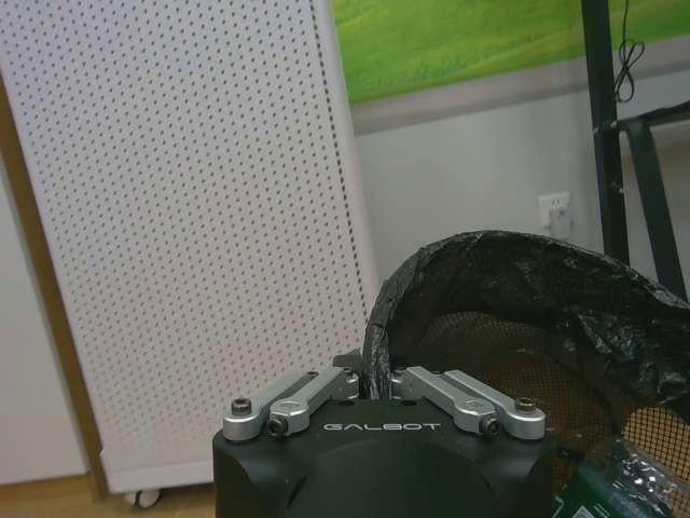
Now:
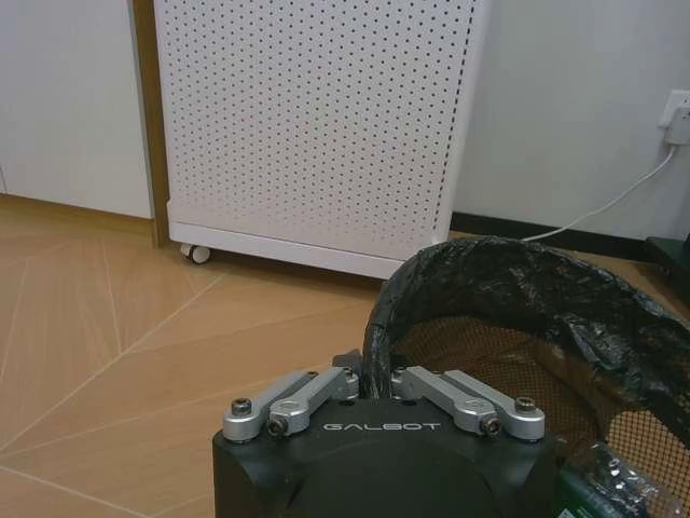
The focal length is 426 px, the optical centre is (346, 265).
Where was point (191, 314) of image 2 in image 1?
out of view
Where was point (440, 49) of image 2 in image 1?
[330, 241]
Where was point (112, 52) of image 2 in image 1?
[18, 317]
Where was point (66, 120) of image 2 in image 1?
out of view
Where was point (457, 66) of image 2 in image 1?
[350, 251]
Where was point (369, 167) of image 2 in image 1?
[299, 360]
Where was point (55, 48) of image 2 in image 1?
out of view
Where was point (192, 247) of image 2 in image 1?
[137, 493]
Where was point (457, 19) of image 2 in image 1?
[337, 215]
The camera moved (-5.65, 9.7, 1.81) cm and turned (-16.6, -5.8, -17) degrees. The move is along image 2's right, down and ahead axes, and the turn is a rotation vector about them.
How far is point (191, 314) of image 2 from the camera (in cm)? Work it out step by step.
Match in image 1: out of view, so can't triangulate
Depth by eye ~ 72.6 cm
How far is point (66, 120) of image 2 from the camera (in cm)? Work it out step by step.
Match in image 1: out of view, so can't triangulate
Depth by eye ~ 86.8 cm
